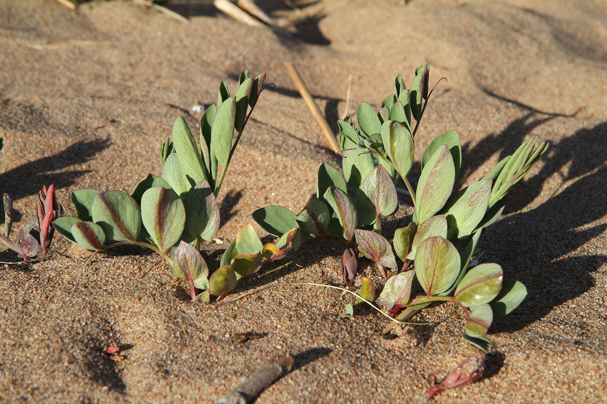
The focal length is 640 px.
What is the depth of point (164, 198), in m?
0.278
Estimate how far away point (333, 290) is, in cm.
32.2
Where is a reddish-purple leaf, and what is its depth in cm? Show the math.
Location: (375, 247)
Edge pixels: (354, 230), (396, 266)
Span in pixels = √((396 - 354)² + (266 - 230)²) = 55 px
Actual span ≈ 2.6 cm
Depth = focal length · actual span / span in pixels = 640 · 2.6 / 55 = 30.3 cm
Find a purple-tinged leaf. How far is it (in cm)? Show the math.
Location: (435, 184)
Edge pixels: (420, 222), (447, 147)
Span in pixels = √((447 - 420)² + (222 - 147)²) = 80 px
Actual span ≈ 3.7 cm
Depth = focal length · actual span / span in pixels = 640 · 3.7 / 80 = 29.6 cm
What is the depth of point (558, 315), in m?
0.310
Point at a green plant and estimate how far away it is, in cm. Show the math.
Location: (429, 222)
Edge pixels: (340, 120), (507, 311)
Span in pixels = √((507 - 340)² + (311 - 120)²) = 254 px
Actual span ≈ 12.0 cm
Depth = focal length · actual span / span in pixels = 640 · 12.0 / 254 = 30.2 cm
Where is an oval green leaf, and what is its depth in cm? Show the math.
Location: (162, 216)
Edge pixels: (157, 187), (168, 248)
Span in pixels = √((168 - 157)² + (248 - 187)²) = 62 px
Actual span ≈ 2.8 cm
Depth = focal length · actual span / span in pixels = 640 · 2.8 / 62 = 28.9 cm
